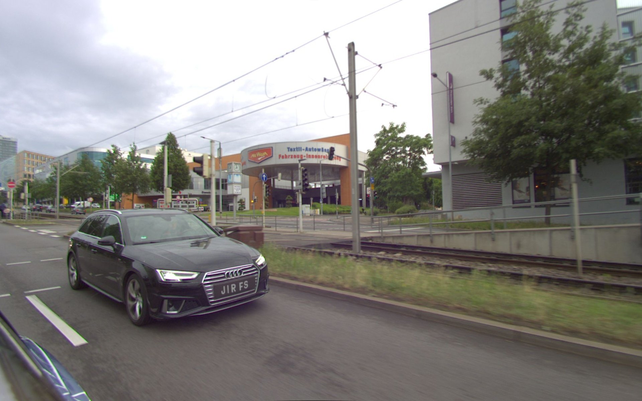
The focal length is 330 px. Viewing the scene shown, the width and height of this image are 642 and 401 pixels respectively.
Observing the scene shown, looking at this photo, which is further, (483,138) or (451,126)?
(451,126)

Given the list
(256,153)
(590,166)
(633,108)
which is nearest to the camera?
(633,108)

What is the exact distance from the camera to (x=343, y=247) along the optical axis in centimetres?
1354

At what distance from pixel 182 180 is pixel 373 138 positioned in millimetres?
33307

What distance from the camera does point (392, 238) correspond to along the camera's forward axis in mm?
15283

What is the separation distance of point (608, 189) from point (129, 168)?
70398 mm

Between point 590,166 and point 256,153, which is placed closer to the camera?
point 590,166

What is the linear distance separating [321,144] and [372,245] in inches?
2485

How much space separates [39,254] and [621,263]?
17169 mm

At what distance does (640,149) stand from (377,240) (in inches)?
761

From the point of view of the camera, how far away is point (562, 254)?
10987 mm

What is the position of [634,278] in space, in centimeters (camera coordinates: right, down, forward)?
(714, 173, 747)

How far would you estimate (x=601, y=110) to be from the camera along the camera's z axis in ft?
59.8

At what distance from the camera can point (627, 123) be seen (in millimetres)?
20945

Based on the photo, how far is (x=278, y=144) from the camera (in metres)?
74.8

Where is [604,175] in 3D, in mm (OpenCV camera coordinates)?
(23100, -1868, 26742)

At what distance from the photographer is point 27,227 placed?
24.3 metres

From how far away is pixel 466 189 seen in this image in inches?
1338

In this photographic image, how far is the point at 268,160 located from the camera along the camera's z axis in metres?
75.6

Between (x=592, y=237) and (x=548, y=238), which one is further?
(x=548, y=238)

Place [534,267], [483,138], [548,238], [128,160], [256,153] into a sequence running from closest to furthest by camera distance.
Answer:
[534,267], [548,238], [483,138], [128,160], [256,153]

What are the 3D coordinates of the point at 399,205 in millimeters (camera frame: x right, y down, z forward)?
(11232, 728, 44817)

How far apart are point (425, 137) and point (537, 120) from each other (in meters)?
31.3
